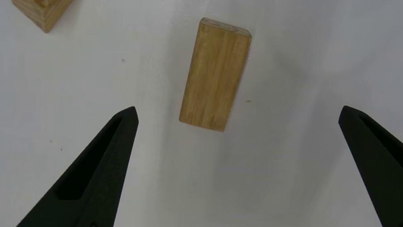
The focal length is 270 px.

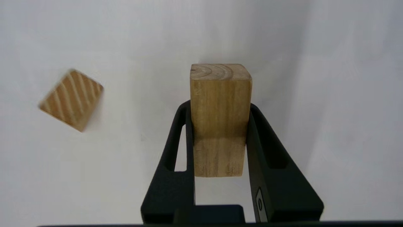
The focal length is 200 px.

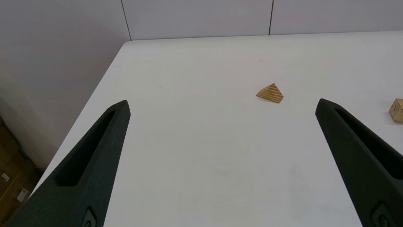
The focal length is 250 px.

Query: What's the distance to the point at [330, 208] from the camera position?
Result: approximately 299 millimetres
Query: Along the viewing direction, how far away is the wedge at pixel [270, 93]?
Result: approximately 475 millimetres
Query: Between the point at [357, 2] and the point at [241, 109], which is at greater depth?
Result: the point at [357, 2]
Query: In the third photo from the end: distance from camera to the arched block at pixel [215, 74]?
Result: approximately 153 millimetres
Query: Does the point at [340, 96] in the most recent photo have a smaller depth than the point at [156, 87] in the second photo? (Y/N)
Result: N
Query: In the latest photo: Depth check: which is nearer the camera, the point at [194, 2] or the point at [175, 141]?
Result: the point at [175, 141]
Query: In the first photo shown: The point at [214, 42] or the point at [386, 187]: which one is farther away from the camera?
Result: the point at [214, 42]
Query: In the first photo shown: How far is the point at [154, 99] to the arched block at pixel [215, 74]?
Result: approximately 62 millimetres
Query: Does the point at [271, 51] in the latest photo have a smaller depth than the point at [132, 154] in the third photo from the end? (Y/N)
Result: N
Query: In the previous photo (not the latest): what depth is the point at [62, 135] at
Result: approximately 172 millimetres
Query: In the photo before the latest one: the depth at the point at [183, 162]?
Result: approximately 179 millimetres
